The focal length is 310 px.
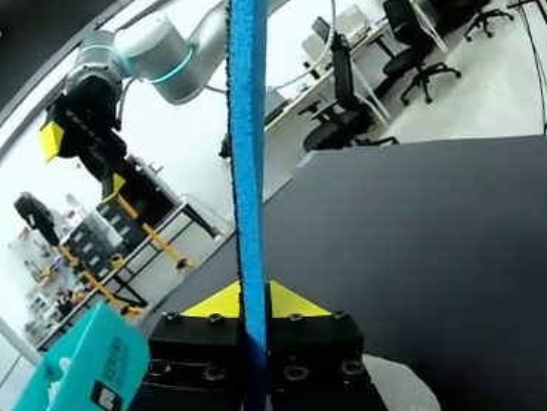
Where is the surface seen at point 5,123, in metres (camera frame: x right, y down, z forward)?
(-2.573, -0.689, 2.097)

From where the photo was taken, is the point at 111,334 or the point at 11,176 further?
the point at 11,176

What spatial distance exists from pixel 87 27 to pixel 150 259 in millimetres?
2427

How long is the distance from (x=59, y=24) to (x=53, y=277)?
2.630m

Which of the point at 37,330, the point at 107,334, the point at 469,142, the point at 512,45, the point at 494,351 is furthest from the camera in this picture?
the point at 37,330

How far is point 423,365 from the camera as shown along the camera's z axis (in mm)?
228

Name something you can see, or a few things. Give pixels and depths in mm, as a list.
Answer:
- insole (250, 98): 62 mm

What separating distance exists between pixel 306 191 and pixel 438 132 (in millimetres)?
1775

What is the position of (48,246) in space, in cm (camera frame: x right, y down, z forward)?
(-239.5, 52.3, 271.1)

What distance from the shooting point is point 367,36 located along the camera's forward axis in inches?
114.31

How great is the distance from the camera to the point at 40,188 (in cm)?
263.5

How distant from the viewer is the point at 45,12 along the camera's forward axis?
201.6 centimetres

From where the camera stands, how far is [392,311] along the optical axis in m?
0.308

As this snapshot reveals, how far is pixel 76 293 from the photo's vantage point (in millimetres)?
2523

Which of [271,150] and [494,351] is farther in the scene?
[271,150]

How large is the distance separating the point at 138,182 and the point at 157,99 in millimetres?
1006

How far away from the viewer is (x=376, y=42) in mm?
2925

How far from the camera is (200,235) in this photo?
3104mm
